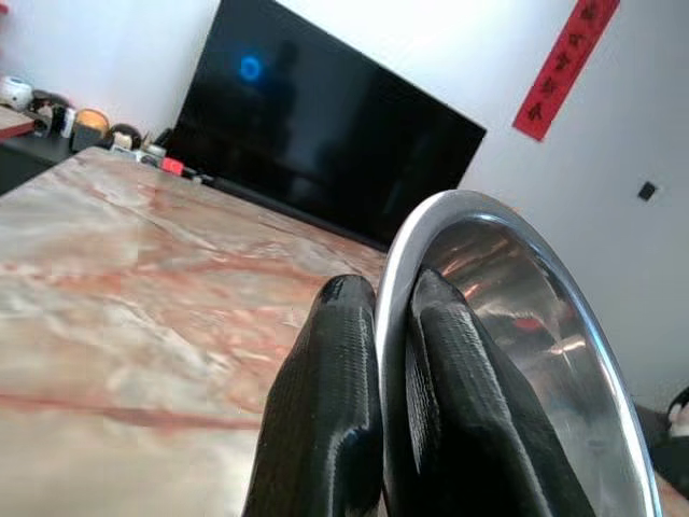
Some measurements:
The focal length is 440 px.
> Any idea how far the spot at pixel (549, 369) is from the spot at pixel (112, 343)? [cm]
Approximately 31.1 cm.
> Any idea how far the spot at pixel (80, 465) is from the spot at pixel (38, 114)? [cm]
Approximately 142.5 cm.
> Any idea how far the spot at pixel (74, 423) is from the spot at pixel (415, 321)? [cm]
Approximately 26.2 cm.
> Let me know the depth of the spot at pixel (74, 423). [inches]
I'd say 10.0 in.
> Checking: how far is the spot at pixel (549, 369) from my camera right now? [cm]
The depth is 15.8 cm.
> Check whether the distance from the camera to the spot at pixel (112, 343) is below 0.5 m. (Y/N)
Y
